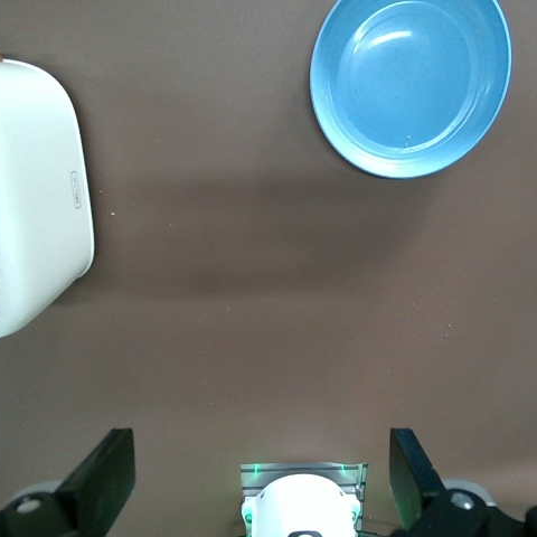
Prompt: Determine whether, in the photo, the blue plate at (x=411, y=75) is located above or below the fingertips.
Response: above

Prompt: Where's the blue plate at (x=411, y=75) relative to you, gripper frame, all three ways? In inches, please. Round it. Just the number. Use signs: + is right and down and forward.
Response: 5, -9, 12

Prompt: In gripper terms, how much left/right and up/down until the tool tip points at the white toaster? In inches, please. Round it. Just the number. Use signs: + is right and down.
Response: -8, -4

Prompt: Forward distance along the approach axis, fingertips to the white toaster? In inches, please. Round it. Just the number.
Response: 7

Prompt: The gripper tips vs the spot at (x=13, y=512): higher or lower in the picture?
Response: higher

